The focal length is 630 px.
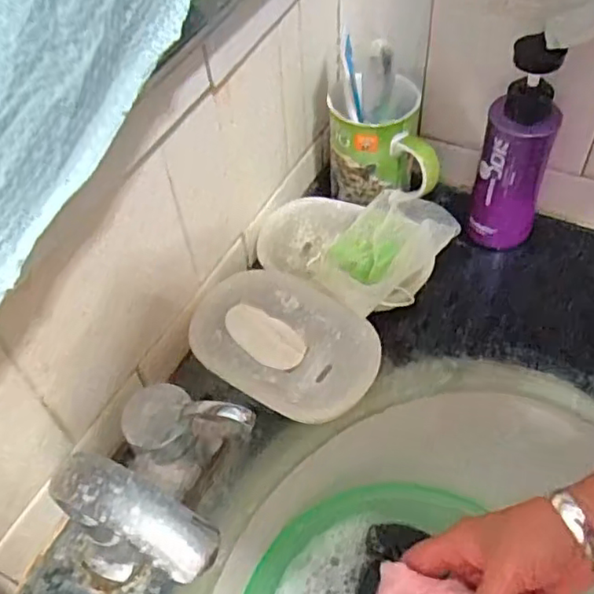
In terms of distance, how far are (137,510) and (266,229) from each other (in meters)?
0.322

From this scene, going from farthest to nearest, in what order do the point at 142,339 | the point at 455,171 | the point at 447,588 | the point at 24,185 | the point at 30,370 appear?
the point at 455,171 > the point at 142,339 > the point at 447,588 > the point at 30,370 > the point at 24,185

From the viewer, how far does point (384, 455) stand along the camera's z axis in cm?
57.5

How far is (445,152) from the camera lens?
604 mm

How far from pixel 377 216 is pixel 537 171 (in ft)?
0.442

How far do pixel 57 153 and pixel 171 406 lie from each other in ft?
0.657

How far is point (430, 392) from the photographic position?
49.7cm

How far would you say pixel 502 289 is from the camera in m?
0.552

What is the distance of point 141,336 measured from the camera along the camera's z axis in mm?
458

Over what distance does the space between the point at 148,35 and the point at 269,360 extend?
0.269 meters

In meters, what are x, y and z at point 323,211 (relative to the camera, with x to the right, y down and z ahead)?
(0.024, -0.077, 0.573)

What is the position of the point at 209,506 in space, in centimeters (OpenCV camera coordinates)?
(-6.2, 14.8, 44.6)

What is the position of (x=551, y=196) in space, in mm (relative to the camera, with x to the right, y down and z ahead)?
(233, -92, 580)

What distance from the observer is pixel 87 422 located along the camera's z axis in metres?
0.429

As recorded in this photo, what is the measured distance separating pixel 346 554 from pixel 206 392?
18.1 centimetres

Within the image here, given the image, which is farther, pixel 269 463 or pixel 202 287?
pixel 202 287

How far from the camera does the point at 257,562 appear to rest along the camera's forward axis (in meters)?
0.529

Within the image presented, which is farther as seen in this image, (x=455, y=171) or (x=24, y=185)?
(x=455, y=171)

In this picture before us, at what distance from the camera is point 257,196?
0.555 metres

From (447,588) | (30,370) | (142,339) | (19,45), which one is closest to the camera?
(19,45)

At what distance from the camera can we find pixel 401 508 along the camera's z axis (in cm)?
53.2

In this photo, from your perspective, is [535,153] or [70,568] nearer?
[70,568]

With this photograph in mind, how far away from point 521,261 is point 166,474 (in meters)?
0.356
